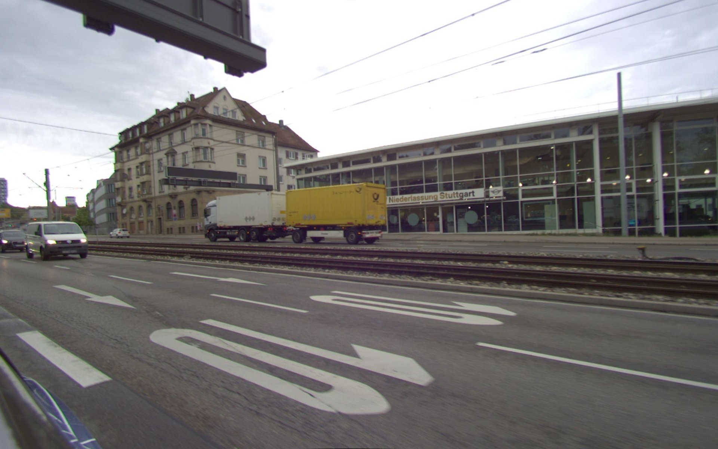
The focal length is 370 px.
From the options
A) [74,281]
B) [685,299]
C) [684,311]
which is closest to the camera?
[684,311]

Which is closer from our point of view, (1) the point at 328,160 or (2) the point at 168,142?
(1) the point at 328,160

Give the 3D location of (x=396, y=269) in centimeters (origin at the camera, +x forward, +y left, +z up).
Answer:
(1179, -137, -143)

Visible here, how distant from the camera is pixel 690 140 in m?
72.1

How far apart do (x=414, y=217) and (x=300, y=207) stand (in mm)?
19113

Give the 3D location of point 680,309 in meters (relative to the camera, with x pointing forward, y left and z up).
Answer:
(6.05, -5.30, -1.36)

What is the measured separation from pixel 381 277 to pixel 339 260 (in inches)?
206

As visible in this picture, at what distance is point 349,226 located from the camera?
2475cm

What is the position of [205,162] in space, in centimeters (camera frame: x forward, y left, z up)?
(5573, 2210, 877)

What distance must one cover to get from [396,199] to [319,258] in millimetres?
10156

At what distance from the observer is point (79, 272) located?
13.9 meters

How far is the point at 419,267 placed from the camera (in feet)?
38.8

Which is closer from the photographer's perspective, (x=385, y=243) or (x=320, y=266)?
(x=320, y=266)

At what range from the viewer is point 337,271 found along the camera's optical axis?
11858mm

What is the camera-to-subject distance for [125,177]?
6616 centimetres

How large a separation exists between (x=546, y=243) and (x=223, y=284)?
65.6ft

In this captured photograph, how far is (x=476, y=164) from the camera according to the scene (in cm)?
6960

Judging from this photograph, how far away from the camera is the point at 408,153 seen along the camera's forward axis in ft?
113

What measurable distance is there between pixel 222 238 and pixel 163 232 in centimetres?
3174

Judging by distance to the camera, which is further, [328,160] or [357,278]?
[328,160]

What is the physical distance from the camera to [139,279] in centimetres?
1178

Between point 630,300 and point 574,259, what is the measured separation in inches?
271

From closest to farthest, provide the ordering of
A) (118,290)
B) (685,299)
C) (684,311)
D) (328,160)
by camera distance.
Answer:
1. (684,311)
2. (685,299)
3. (118,290)
4. (328,160)
